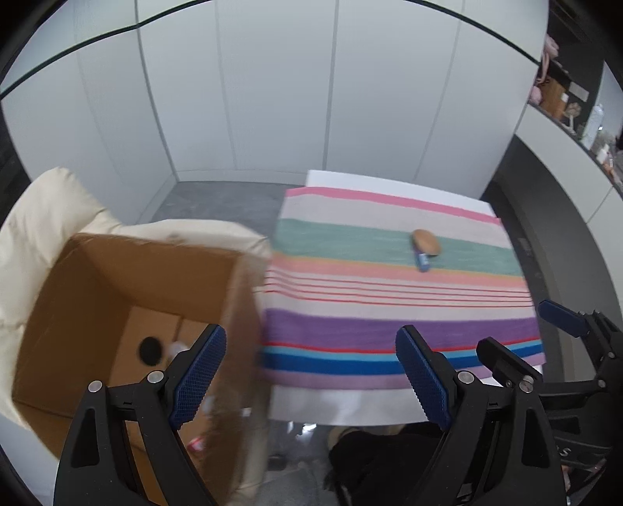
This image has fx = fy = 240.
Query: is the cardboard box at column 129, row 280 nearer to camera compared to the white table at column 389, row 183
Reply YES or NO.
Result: YES
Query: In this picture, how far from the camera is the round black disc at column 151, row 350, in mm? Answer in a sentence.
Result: From the viewpoint of this photo, the round black disc at column 151, row 350 is 328 millimeters away.
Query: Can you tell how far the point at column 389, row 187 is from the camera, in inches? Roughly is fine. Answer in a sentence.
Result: The point at column 389, row 187 has a depth from the camera of 22 inches.
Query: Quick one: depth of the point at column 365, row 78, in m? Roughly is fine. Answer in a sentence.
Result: Seen from the camera, the point at column 365, row 78 lies at a depth of 0.72 meters.
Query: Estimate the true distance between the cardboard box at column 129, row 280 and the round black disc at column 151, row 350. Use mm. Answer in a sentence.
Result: The segment joining the cardboard box at column 129, row 280 and the round black disc at column 151, row 350 has a length of 130 millimeters.
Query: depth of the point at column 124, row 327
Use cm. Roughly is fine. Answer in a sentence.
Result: The distance from the camera to the point at column 124, row 327 is 35 centimeters.
